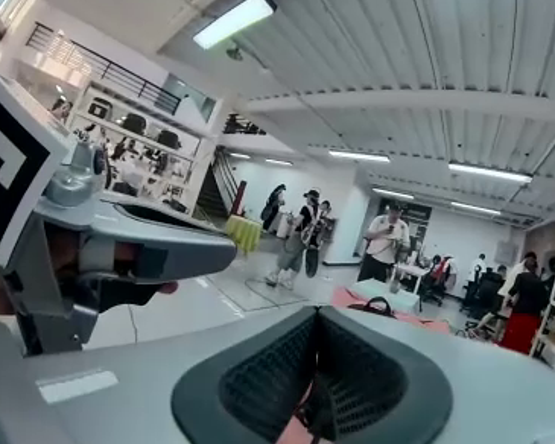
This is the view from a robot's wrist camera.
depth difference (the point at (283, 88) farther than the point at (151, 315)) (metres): 1.4
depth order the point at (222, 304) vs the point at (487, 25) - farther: point at (222, 304)
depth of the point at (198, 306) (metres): 2.3
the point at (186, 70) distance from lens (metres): 3.3
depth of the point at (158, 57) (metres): 2.9
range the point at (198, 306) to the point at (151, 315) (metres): 0.5
